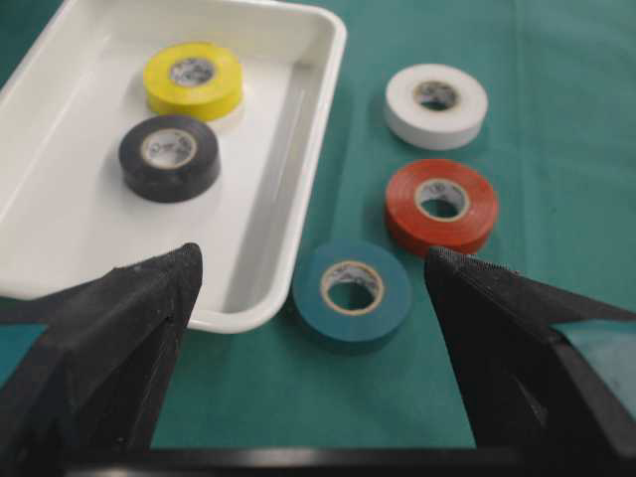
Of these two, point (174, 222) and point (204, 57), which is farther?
point (204, 57)

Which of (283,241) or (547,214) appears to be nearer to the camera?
(283,241)

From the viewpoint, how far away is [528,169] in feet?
1.497

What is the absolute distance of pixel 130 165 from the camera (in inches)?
16.23

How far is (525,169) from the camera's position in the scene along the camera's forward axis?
456mm

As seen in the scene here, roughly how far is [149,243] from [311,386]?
0.458 ft

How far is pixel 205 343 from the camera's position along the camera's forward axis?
1.200ft

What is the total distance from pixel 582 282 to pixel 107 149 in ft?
1.096

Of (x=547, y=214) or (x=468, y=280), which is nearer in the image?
(x=468, y=280)

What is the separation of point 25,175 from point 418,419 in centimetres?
30.4

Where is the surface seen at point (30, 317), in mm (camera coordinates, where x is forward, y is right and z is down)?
(102, -45, 14)

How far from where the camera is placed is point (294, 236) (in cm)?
36.1

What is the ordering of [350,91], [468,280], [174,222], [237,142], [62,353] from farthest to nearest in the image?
[350,91] > [237,142] > [174,222] > [468,280] > [62,353]

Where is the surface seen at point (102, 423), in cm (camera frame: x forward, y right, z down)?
(12.4, -4.1, 3.7)

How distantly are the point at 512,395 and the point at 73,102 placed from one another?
1.425 ft

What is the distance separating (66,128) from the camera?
0.463 m

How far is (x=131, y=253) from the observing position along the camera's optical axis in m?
0.399

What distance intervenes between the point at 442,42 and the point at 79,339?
50.5 cm

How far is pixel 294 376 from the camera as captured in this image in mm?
356

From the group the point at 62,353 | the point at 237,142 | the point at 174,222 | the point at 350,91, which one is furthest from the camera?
the point at 350,91

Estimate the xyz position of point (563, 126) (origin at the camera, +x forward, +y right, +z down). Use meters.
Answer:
(0.484, 0.196, -0.082)

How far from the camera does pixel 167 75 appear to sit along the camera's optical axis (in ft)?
1.532

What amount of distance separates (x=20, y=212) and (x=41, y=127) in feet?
0.236
